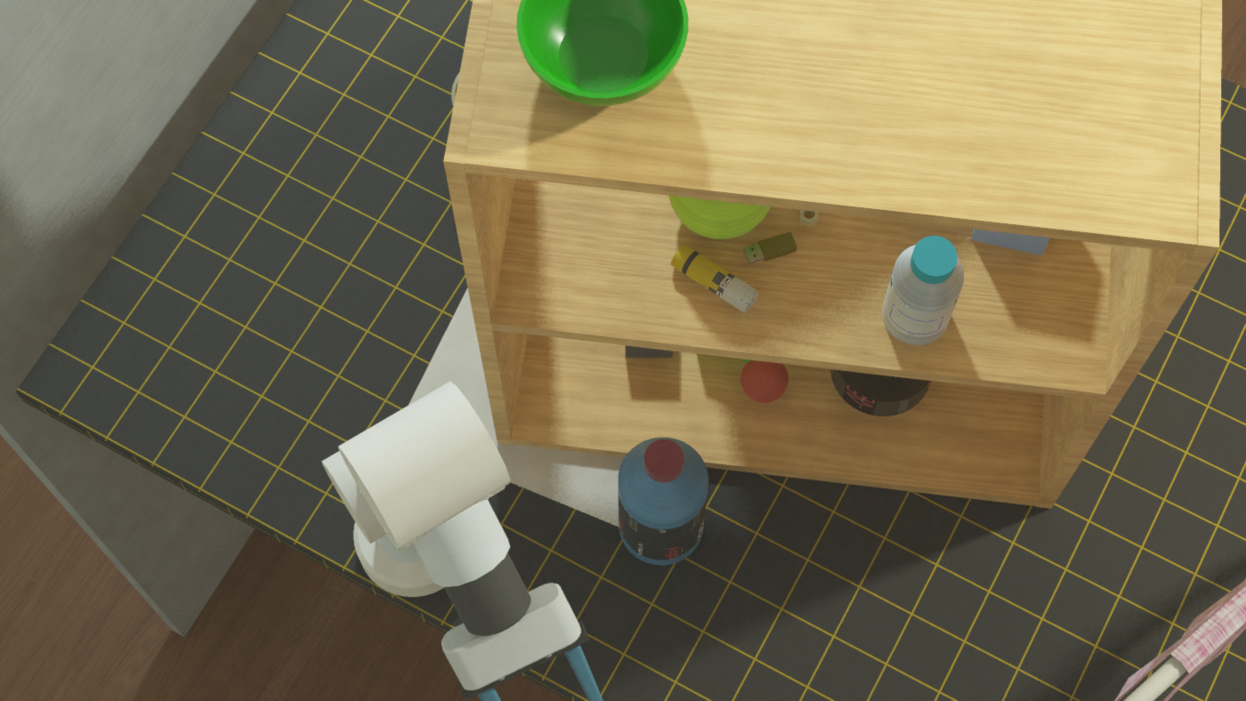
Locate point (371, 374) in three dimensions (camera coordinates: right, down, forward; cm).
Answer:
(-21.4, 2.0, 166.4)

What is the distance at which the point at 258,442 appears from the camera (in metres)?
1.641

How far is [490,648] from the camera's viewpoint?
4.118 ft

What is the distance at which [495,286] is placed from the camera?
1.399 meters

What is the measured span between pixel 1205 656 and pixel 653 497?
1.449 ft

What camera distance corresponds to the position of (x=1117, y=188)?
1166mm

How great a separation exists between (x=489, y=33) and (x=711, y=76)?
0.140 m

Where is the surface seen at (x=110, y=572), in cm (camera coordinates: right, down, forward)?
(-66.9, 29.0, 255.2)

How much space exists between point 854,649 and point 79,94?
792mm

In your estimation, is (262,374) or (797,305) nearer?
(797,305)

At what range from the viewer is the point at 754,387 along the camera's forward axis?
5.277 feet

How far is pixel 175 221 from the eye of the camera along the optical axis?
5.644 ft

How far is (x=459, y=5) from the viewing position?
1.804 metres

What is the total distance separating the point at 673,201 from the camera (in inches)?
54.77

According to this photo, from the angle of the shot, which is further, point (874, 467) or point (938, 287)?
point (874, 467)

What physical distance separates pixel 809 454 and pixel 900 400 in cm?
8.8
